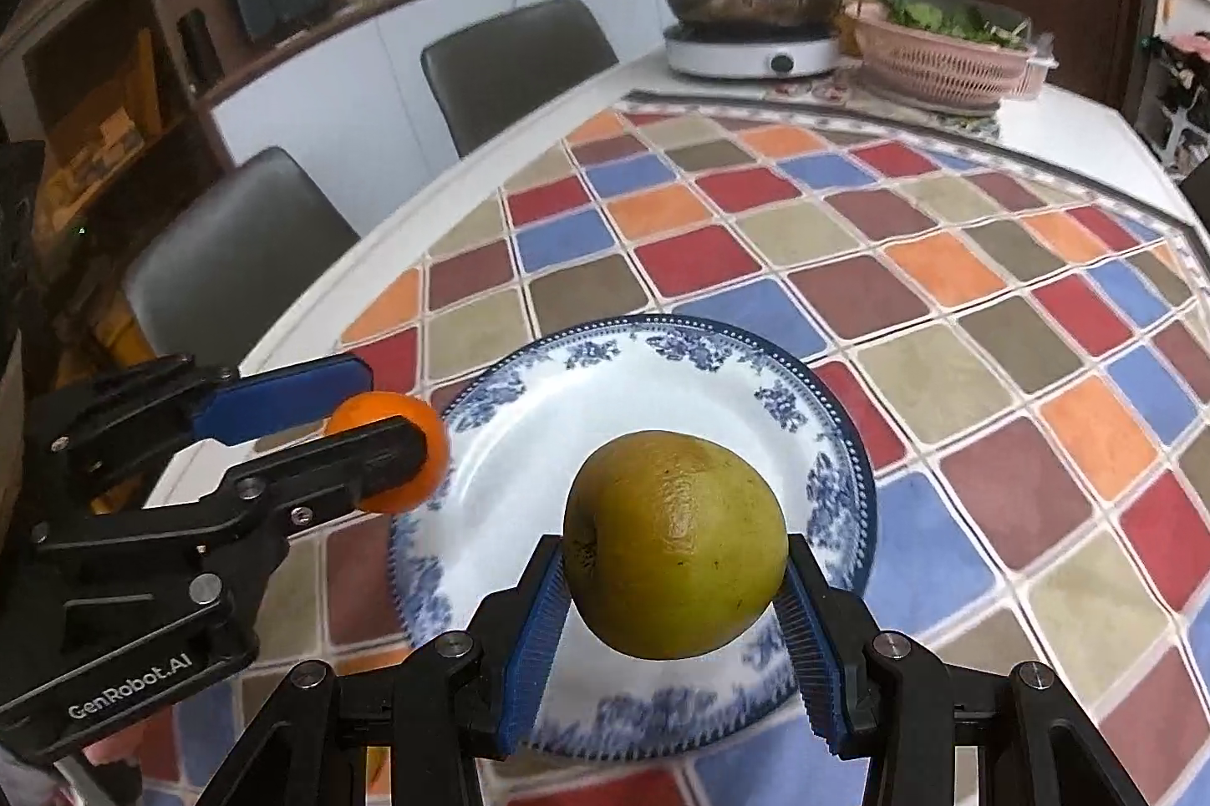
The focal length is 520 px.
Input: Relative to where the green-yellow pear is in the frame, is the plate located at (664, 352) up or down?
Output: up
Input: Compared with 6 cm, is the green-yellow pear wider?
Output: no
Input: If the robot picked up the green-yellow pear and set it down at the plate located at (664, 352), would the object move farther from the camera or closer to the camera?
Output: farther
